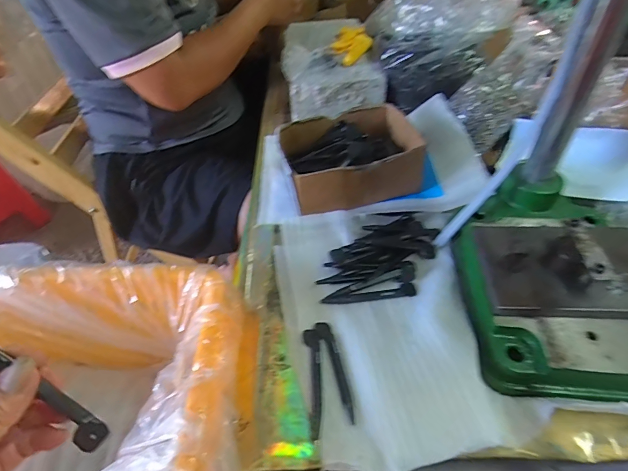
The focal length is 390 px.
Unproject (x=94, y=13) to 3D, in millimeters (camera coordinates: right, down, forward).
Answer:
(-267, -271, 480)

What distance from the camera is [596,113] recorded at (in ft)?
1.517

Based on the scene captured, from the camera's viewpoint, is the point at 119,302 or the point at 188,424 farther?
the point at 119,302

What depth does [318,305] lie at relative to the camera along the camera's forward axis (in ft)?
1.296

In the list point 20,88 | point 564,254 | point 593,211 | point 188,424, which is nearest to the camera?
point 188,424

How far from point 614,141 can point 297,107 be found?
0.400 meters

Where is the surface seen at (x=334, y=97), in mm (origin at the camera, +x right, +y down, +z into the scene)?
(30, -204, 581)

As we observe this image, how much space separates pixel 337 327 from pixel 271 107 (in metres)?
0.455

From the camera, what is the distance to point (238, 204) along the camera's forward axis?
656 mm

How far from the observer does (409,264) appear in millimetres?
423

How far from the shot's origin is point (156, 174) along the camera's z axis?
69.1 cm

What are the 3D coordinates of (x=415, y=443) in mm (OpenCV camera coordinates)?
(74, 151, 286)

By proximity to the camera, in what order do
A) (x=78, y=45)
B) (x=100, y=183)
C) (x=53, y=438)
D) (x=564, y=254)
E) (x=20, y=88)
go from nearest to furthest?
(x=53, y=438) < (x=564, y=254) < (x=78, y=45) < (x=100, y=183) < (x=20, y=88)

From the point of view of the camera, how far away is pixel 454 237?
445 mm

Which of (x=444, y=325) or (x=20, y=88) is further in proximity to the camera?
(x=20, y=88)

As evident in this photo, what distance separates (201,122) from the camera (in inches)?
29.66

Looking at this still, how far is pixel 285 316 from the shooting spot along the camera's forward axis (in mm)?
390

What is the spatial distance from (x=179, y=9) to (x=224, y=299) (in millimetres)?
454

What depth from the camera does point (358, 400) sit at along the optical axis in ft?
1.061

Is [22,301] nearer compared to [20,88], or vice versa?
[22,301]

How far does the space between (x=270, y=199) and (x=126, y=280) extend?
197 millimetres

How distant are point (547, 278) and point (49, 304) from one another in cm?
47.7

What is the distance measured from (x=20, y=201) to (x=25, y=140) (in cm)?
58.3
